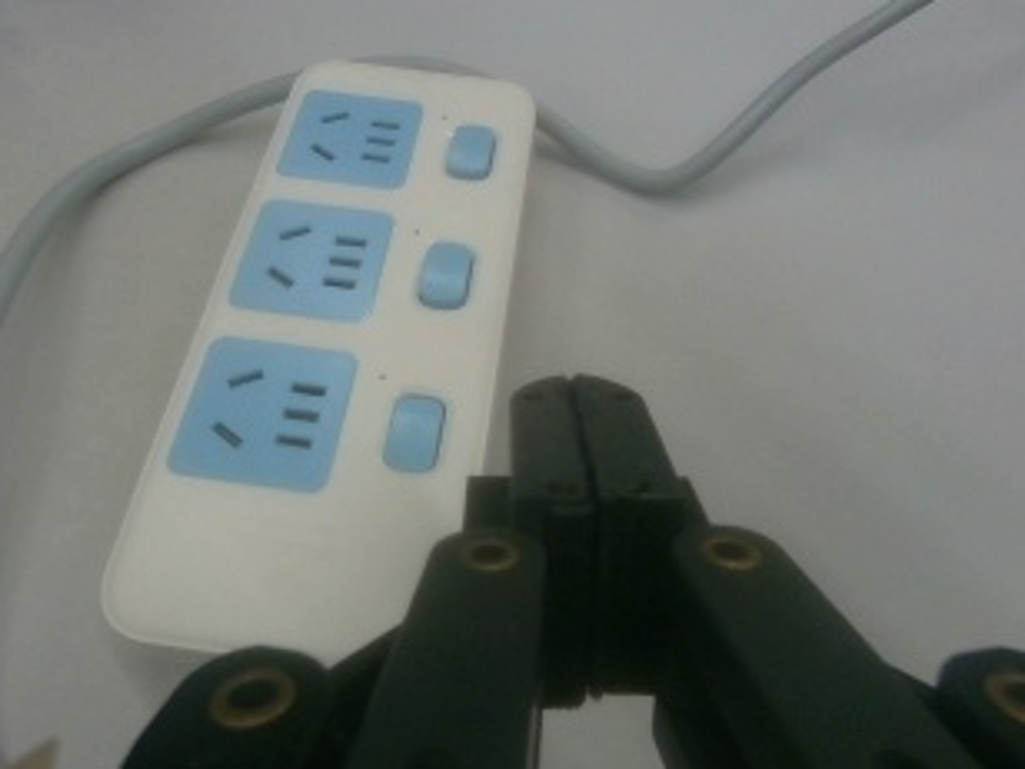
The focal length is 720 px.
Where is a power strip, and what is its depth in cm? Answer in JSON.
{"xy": [317, 454], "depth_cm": 15.3}
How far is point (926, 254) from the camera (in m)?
0.226
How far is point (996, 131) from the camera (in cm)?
25.4
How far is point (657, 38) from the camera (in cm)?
26.6
